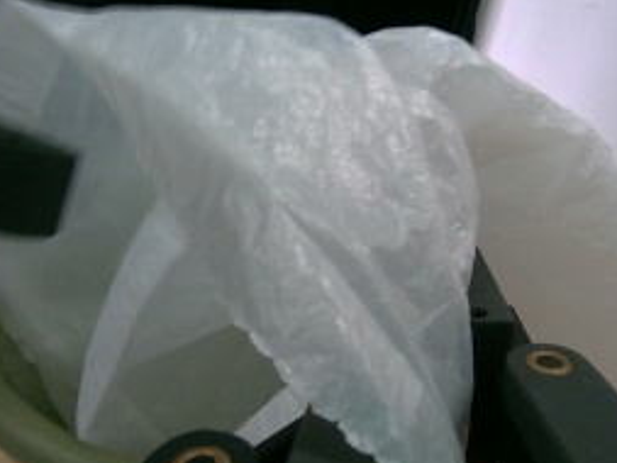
Nearer to camera: pixel <498, 6>, or pixel <559, 361>?
pixel <559, 361>
distance from camera to pixel <486, 366>?
3.0 in
Pixel <562, 10> vs pixel <591, 452>, which is nearer the lens?
pixel <591, 452>
what is distance of pixel <535, 442> to the camera
2.3 in
Depth of pixel <513, 359> from the viewer?
2.7 in
How far do you reckon pixel <498, 6> is from pixel <591, 452>?
74.6 in
Can you measure pixel <486, 366> to pixel <513, 359>?
0.3 in
